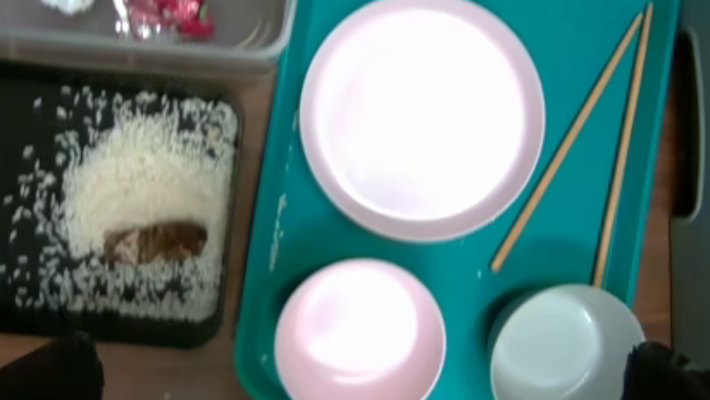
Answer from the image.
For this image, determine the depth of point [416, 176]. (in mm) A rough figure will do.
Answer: The estimated depth of point [416, 176] from the camera is 434 mm.
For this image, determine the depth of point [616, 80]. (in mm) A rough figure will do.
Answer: The estimated depth of point [616, 80] from the camera is 447 mm.
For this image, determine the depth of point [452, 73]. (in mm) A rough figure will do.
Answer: The estimated depth of point [452, 73] from the camera is 430 mm.
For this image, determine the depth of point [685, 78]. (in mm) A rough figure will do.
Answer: The estimated depth of point [685, 78] from the camera is 445 mm.
